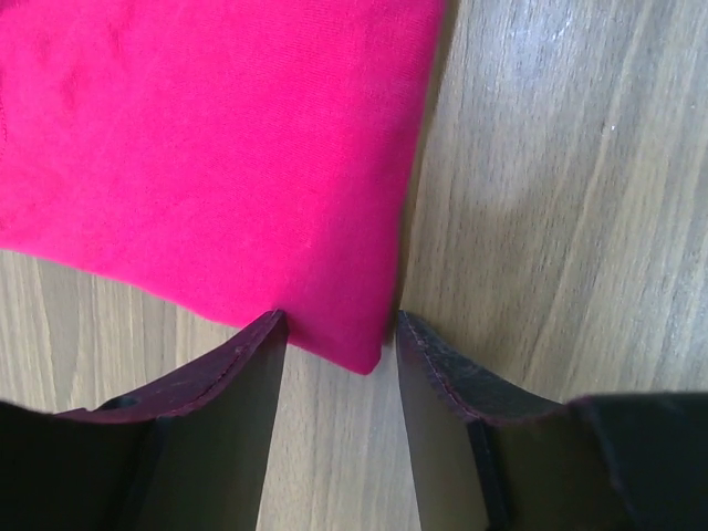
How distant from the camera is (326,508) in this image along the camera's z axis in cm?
18.5

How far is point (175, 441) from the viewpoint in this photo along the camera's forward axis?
62 mm

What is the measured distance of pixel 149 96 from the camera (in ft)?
0.537

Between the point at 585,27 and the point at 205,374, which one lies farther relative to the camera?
the point at 585,27

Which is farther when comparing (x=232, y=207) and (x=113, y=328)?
(x=113, y=328)

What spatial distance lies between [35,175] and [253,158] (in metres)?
0.120

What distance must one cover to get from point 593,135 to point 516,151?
0.020 m

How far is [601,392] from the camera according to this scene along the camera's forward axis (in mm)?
133

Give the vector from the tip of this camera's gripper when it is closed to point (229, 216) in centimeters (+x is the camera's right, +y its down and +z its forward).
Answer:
(-4.1, -3.7, 0.8)

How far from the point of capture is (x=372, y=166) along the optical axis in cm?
13.8

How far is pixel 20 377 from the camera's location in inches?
10.42

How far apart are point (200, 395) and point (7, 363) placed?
0.886 ft

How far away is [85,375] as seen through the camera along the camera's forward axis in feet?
0.773

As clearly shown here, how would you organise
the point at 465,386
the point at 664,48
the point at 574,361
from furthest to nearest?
the point at 574,361 > the point at 664,48 > the point at 465,386

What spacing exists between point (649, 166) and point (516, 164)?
3.4cm

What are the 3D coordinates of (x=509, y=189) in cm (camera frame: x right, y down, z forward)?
(4.5, -2.4, 12.8)

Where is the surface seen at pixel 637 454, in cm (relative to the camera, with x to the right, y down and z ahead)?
(2.0, 1.3, 3.1)

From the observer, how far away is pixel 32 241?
20.4cm

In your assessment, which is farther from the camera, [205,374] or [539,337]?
[539,337]

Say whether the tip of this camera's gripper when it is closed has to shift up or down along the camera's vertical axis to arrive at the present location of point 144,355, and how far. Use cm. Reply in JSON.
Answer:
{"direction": "down", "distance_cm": 2.5}

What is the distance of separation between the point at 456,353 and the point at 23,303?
258 millimetres

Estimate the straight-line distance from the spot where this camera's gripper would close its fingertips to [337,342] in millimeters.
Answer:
9

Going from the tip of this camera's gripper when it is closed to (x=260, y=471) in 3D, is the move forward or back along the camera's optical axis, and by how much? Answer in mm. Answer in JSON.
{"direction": "back", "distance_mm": 35}

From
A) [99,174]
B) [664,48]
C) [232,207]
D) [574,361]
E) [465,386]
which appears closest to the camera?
[465,386]

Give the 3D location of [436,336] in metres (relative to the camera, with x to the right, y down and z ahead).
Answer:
(0.021, 0.017, 0.113)

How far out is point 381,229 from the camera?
0.143 metres

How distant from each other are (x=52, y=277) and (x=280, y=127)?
0.554ft
